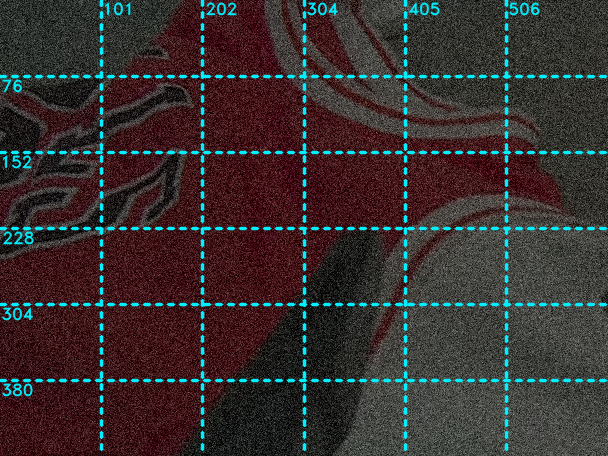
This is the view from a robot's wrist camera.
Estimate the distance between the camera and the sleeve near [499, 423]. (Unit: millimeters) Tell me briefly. Looks like 177 mm.
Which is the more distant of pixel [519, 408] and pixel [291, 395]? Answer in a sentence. Pixel [519, 408] is farther.
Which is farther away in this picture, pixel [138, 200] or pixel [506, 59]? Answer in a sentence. Pixel [506, 59] is more distant.
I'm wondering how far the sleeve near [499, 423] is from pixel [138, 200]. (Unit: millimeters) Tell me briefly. 142 mm or so.
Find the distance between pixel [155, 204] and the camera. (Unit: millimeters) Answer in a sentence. The depth is 251 mm.
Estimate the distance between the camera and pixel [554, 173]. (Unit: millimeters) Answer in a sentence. I'd estimate 251 mm.
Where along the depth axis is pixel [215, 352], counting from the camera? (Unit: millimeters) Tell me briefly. Close to 210 mm.
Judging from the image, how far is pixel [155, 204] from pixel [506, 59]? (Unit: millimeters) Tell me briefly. Looks like 176 mm.
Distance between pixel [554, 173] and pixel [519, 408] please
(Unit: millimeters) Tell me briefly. Somewhere around 107 mm.
